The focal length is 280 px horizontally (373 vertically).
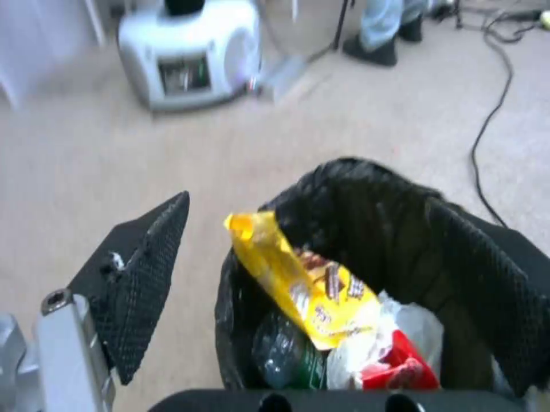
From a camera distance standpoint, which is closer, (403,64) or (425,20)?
(403,64)

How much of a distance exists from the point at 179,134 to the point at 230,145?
196 millimetres

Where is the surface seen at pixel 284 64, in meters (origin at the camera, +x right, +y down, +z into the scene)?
(0.041, -0.434, 1.122)

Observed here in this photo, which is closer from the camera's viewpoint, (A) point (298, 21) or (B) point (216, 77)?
(B) point (216, 77)

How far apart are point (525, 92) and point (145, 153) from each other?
4.190 ft

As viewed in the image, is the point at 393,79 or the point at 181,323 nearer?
the point at 181,323

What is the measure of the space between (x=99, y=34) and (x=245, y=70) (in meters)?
1.154

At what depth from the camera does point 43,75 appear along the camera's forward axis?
1364 millimetres

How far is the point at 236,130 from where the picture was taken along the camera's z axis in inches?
36.48

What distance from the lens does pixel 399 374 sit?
0.258 meters

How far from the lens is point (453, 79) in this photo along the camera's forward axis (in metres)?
1.032

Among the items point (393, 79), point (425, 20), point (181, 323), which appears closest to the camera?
point (181, 323)

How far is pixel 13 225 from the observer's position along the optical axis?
73.4cm

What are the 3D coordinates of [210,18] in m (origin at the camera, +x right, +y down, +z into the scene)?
(-0.213, -0.478, 0.930)

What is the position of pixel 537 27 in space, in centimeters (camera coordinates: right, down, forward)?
(122.3, -63.2, 128.9)

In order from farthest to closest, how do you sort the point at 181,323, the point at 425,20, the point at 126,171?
the point at 425,20 > the point at 126,171 > the point at 181,323

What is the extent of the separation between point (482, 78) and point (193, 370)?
121.0cm

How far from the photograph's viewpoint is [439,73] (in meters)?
1.074

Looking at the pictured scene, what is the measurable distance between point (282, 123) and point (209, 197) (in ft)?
1.093

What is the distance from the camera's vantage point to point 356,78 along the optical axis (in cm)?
109.3

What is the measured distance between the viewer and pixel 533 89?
0.947m

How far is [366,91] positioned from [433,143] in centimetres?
30.9

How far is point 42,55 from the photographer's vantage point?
136.4 centimetres
